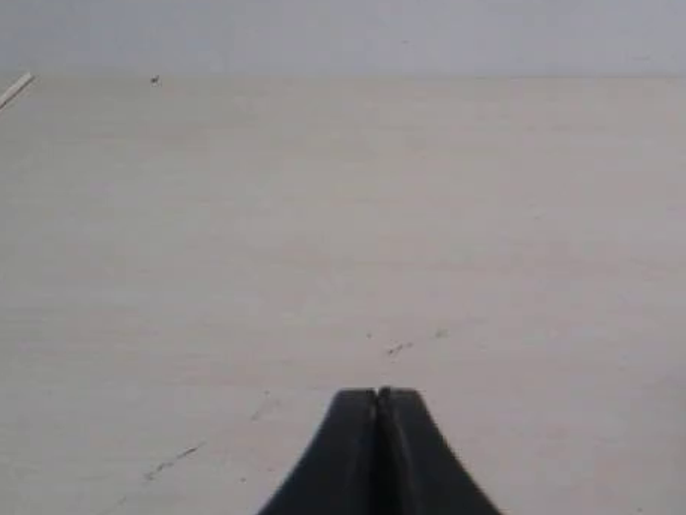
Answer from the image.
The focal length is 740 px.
### depth check: point x=5, y=230 beyond point x=488, y=72? (yes/no)
no

### i need the depth for point x=419, y=233
Report lengths in millimeters. A rough figure will do. Spell it out.
four hundred sixty-three millimetres

### Determine whether point x=0, y=5 is positioned farther from the camera than point x=562, y=433. (yes/no)
yes

### What's the depth to point x=352, y=230 (millimeters)? A rough figure will do. Spell it out.
four hundred seventy-three millimetres

### Report the point-to-point distance between point x=562, y=433 and point x=419, y=233. Report lengths in millimeters. A rough figure will do. Spell it out.
one hundred seventy-two millimetres

### Please tell me the depth of point x=192, y=281 as seen from the camera. Report lengths in millimeters. A rough figure will do. Spell it out.
four hundred forty-four millimetres

### Quick check: how far is point x=0, y=5 from point x=192, y=281 (millimeters)? A rough figure will do. Spell it out.
three hundred eighty millimetres

### If you stretched a string from point x=5, y=230 straight to point x=488, y=72, how long would it be (millimeters)? A rough figure will do. Spell it out.
four hundred nine millimetres

